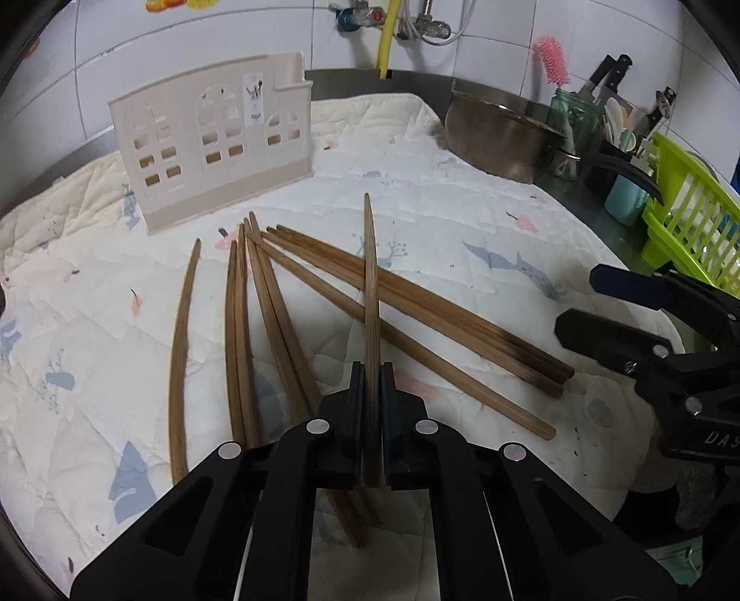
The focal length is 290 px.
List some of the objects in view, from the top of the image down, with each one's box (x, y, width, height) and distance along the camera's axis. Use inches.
1. green glass jar: [547, 88, 57, 91], 13.3 in
2. metal saucepan: [445, 91, 119, 93], 11.7 in

